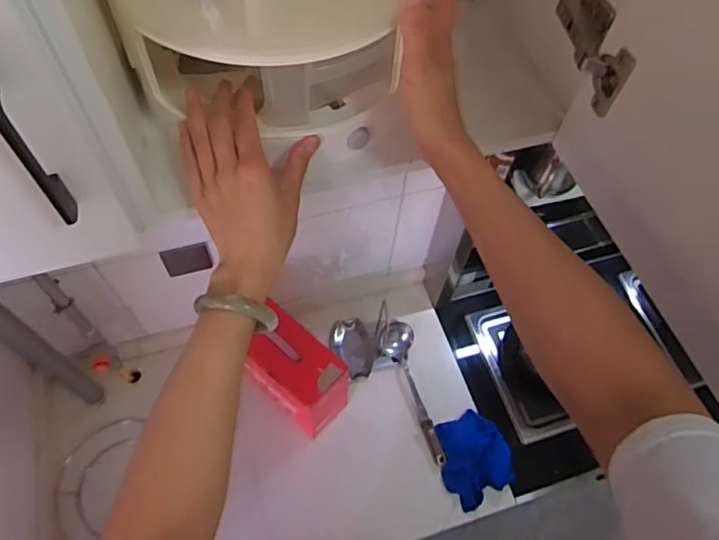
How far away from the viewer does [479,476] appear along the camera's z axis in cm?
121.9

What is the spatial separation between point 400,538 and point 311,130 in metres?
0.977

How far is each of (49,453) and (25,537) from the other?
6.35 inches

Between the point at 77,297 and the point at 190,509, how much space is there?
0.874 metres

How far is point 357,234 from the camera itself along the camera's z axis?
146.2cm

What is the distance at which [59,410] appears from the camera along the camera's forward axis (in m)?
1.225

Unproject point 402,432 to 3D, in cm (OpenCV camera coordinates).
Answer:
(9.9, 37.8, 126.9)

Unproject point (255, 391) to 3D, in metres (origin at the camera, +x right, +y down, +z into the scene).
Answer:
(-0.241, 0.281, 1.264)

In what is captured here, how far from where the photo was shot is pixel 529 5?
0.609m

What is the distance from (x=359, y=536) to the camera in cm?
117.6

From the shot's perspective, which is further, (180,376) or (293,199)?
(293,199)

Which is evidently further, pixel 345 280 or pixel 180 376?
pixel 345 280

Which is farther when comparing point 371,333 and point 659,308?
point 371,333

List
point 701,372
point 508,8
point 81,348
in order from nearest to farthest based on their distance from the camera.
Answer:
point 701,372, point 508,8, point 81,348

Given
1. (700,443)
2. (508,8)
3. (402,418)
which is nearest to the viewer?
(700,443)

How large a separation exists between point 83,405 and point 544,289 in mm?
1172

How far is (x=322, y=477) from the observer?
1.221 metres

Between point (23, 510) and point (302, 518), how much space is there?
55.8 cm

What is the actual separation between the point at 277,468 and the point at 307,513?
0.115m

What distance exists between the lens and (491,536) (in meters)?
1.756

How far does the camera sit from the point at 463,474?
4.018 ft

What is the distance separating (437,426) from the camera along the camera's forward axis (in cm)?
125.7

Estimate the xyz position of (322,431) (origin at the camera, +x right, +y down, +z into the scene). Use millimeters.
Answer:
(-84, 365, 1236)
